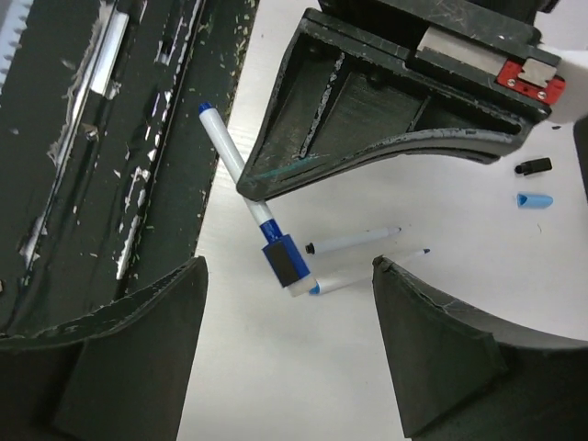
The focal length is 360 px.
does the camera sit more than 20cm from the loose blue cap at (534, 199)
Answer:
Yes.
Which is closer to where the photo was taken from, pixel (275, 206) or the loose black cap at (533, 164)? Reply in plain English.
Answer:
Between pixel (275, 206) and the loose black cap at (533, 164), the one that comes first in depth is pixel (275, 206).
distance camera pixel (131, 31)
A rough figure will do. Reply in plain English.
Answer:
The distance from the camera to pixel (131, 31) comes out to 28cm.
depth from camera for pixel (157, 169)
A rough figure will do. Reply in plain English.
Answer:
The distance between the lens and pixel (157, 169) is 29cm.
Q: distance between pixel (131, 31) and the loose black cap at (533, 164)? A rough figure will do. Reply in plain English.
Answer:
Measured point to point, pixel (131, 31) and the loose black cap at (533, 164) are 37cm apart.
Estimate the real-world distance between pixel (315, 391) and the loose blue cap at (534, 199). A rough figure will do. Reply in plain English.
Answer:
The 3D distance between pixel (315, 391) and the loose blue cap at (534, 199) comes to 26cm.
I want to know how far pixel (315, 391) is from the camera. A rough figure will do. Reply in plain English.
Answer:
The camera sees pixel (315, 391) at a depth of 28cm.
